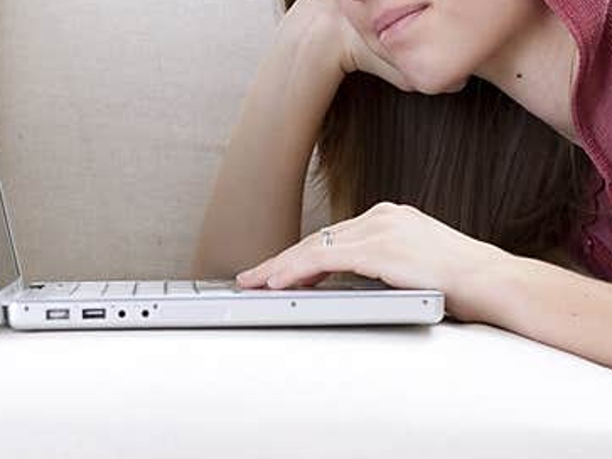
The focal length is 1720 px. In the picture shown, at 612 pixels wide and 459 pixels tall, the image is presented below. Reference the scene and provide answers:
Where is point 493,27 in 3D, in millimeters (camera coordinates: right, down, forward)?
(138, -149, 1278)

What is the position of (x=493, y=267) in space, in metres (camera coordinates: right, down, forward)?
(0.12, 0.02, 1.17)

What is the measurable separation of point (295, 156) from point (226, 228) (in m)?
0.09

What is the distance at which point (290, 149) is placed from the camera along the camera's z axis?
4.87 feet

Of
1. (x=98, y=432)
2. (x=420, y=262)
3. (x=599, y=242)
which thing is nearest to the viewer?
(x=98, y=432)

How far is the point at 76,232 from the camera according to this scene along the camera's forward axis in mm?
1567

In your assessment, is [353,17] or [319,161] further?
[319,161]

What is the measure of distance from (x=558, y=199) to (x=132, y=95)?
0.40 m

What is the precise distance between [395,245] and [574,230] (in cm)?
33

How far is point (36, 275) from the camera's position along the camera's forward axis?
5.16 ft

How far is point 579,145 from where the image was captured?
144cm

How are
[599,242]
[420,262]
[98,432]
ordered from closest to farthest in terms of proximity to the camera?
[98,432] < [420,262] < [599,242]

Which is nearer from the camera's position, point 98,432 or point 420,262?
point 98,432

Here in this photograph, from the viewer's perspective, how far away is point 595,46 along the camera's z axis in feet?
4.07

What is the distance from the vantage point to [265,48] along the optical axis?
1.58m

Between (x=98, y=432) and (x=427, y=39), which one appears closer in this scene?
(x=98, y=432)

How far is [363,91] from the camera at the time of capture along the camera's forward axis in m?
1.53

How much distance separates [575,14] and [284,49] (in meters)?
0.32

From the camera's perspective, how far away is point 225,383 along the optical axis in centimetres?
97

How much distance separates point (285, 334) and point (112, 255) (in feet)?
1.67

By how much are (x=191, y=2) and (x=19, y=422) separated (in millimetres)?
708

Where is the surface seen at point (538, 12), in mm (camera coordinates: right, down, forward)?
(174, -163, 1302)

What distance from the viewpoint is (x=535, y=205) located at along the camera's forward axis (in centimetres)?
147
